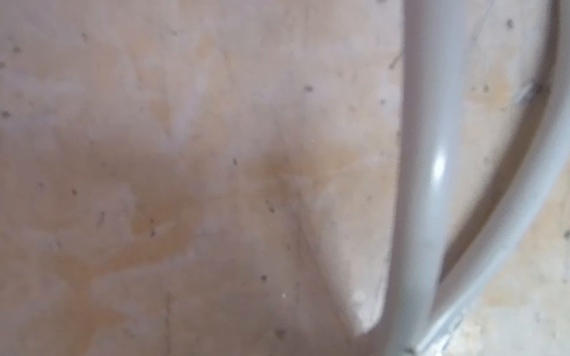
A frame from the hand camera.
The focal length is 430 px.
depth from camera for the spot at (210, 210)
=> 9.0 centimeters.
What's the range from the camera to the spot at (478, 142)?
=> 10.0 centimeters.
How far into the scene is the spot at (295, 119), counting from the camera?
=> 9.2 centimeters.
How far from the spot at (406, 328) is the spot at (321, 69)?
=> 5.9 centimeters.
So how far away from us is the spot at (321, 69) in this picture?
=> 9.2 centimeters.
